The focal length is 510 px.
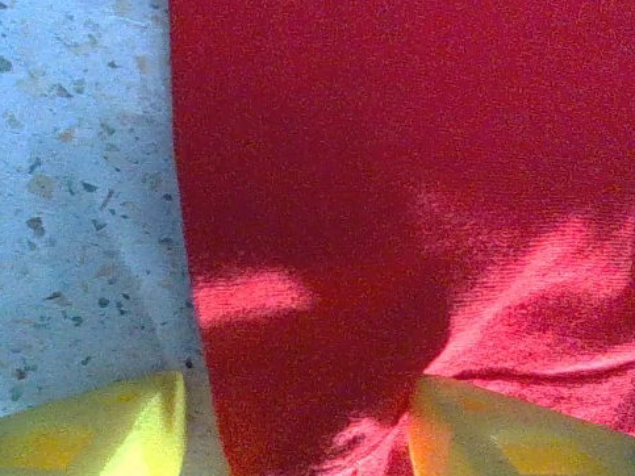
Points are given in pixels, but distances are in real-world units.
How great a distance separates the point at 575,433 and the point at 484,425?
12 mm

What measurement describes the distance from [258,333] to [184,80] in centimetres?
4.7

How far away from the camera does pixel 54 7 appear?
79 millimetres

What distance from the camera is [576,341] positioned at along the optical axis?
10.9cm

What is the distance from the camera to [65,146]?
0.268ft

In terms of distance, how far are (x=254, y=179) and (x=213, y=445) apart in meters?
0.050

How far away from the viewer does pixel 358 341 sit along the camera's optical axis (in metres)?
0.098

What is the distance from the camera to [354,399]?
9.8 cm

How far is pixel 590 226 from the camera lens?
10.7 cm

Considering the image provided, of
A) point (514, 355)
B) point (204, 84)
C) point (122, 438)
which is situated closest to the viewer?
point (122, 438)

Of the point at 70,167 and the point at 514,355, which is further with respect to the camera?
the point at 514,355

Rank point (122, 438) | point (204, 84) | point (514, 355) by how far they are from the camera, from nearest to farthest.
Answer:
point (122, 438)
point (204, 84)
point (514, 355)

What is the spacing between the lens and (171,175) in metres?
0.088

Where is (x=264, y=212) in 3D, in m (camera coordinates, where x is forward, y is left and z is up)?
(0.091, 0.009, 0.005)

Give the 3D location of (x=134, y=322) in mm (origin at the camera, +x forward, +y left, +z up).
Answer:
(89, 32, -15)

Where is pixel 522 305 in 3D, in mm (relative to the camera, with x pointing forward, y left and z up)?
(107, -42, -14)

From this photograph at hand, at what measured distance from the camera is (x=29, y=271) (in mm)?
82

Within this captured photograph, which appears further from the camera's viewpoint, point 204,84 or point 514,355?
point 514,355

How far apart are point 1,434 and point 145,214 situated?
3.9 centimetres

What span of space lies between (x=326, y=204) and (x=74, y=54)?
50mm

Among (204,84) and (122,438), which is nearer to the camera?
(122,438)

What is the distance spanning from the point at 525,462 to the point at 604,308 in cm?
4.9

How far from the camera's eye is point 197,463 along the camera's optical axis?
3.78 inches
